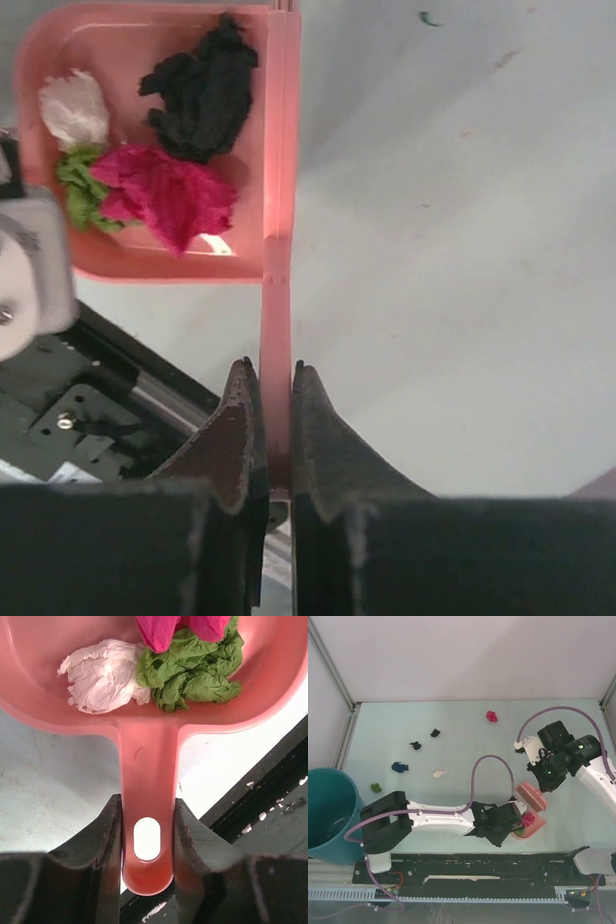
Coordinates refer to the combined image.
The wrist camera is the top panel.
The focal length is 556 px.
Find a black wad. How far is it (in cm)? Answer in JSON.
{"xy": [203, 83], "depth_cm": 27.0}
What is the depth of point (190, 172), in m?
0.29
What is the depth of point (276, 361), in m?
0.12
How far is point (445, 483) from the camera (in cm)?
44.3
